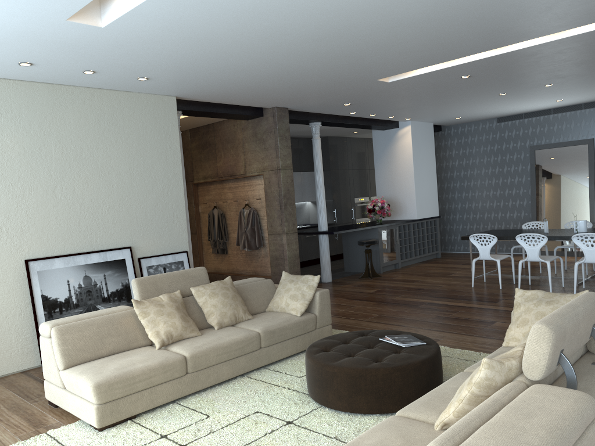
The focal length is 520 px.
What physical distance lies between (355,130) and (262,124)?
3.94 metres

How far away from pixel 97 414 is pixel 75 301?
2277 millimetres

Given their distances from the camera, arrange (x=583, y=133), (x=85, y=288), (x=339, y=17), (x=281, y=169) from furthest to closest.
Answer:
(x=583, y=133)
(x=281, y=169)
(x=85, y=288)
(x=339, y=17)

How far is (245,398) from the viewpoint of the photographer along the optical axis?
13.3ft

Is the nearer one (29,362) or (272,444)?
(272,444)

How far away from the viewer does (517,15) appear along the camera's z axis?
4.48m

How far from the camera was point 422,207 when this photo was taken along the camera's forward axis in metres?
11.0

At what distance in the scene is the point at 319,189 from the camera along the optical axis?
30.5 ft

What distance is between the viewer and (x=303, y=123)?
930 centimetres

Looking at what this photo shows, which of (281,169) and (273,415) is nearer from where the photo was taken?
(273,415)

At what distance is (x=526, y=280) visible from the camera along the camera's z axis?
321 inches

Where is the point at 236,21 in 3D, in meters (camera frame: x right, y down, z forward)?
(-0.48, -1.61, 4.10)

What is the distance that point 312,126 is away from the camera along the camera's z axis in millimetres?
9264

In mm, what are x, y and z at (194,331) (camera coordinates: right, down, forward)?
(-915, 972, 4595)

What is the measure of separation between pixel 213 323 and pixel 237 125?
4588 millimetres

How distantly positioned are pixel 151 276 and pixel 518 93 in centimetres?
665

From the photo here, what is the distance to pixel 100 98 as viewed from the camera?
19.5 feet

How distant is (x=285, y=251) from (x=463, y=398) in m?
5.80

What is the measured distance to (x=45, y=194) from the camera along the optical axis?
18.0ft

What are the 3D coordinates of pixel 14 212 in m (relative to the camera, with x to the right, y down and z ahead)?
(-2.89, -0.11, 5.27)

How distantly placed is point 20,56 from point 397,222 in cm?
738

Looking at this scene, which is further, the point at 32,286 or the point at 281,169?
the point at 281,169

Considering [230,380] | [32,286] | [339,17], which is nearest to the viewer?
[339,17]
